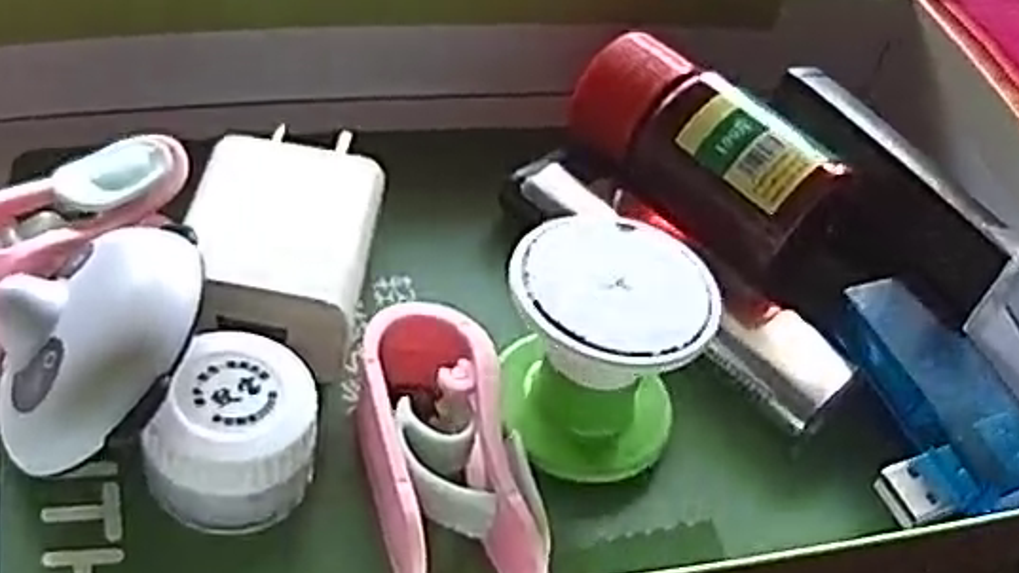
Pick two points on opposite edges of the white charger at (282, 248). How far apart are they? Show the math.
Real size ≈ 3.1 cm
Opposite edges: (190, 233), (369, 263)
Apparent size = √((369 - 190)² + (263 - 233)²) = 181 px
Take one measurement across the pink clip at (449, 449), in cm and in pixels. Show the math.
Real size ≈ 2.3 cm
Opposite edges: (365, 474), (511, 432)
Apparent size = √((511 - 365)² + (474 - 432)²) = 152 px
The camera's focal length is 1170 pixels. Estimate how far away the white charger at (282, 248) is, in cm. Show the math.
Distance = focal length · real size / apparent size = 1170 · 3.1 / 181 = 20.0 cm
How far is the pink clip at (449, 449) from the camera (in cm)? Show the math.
Distance = focal length · real size / apparent size = 1170 · 2.3 / 152 = 17.7 cm
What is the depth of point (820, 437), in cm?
20.6
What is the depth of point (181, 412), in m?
0.17
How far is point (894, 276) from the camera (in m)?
0.22
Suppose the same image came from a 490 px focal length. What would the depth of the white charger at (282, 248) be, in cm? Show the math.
Distance = focal length · real size / apparent size = 490 · 3.1 / 181 = 8.4 cm
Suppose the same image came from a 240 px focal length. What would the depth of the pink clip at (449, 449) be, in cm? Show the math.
Distance = focal length · real size / apparent size = 240 · 2.3 / 152 = 3.6 cm
